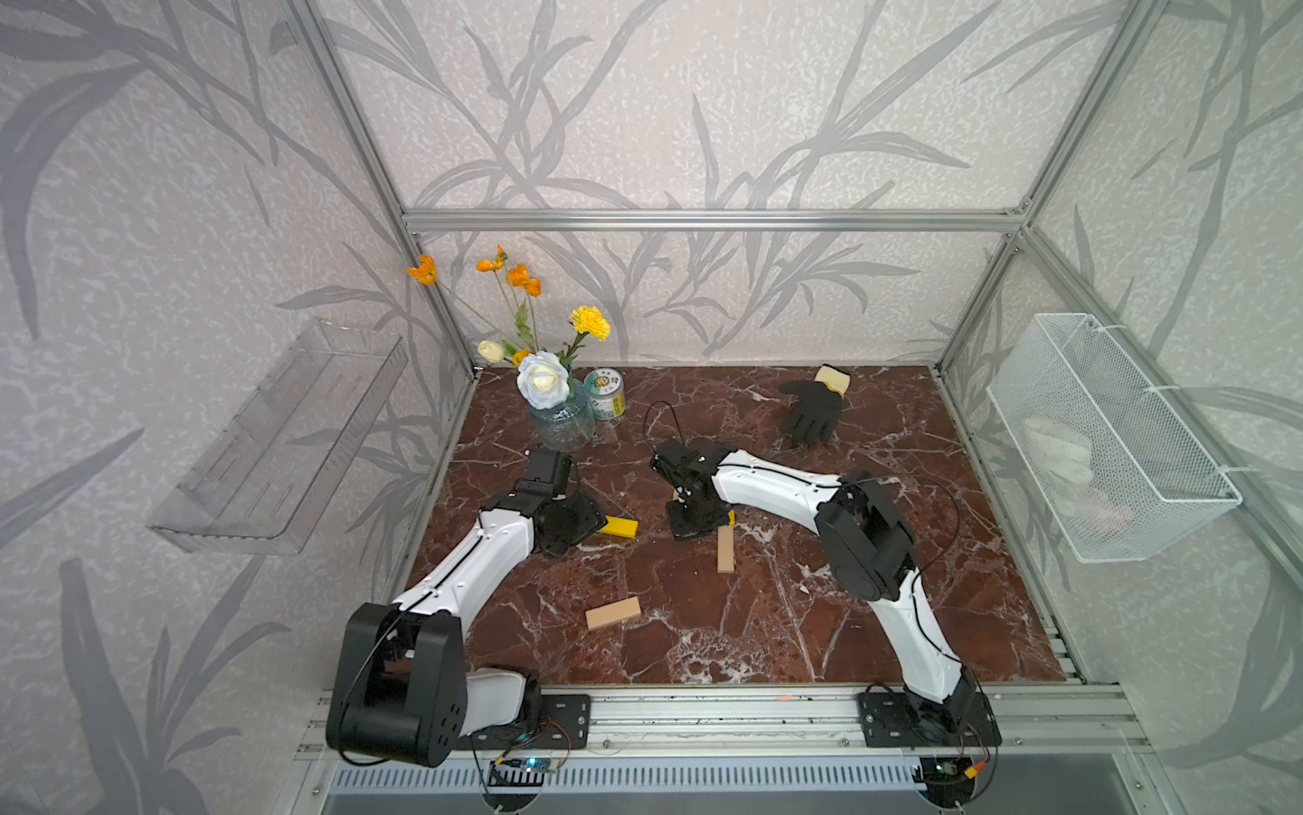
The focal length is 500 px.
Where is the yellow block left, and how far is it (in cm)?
(620, 527), 95.1 cm
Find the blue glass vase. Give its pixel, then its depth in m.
(558, 429), 1.088 m
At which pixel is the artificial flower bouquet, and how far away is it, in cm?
(544, 382), 75.6 cm
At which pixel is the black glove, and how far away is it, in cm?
(814, 407), 115.7 cm
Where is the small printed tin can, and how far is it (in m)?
(605, 388), 1.077 m
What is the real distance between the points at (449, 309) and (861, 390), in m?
0.968
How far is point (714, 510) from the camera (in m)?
0.815
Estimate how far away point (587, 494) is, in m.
0.835
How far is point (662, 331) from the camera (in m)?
1.204
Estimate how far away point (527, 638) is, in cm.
83.1
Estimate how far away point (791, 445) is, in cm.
109.1
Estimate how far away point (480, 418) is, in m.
1.139
